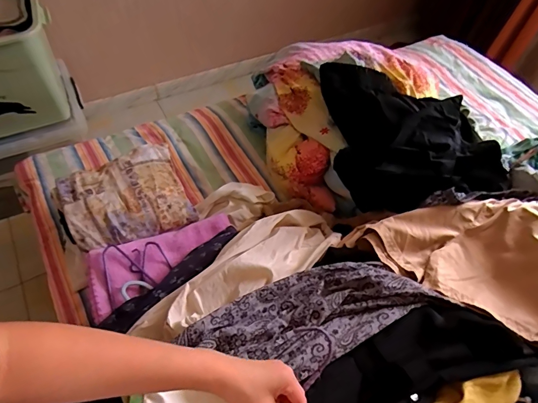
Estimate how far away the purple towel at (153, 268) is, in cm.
82.5
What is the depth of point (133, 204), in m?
0.848
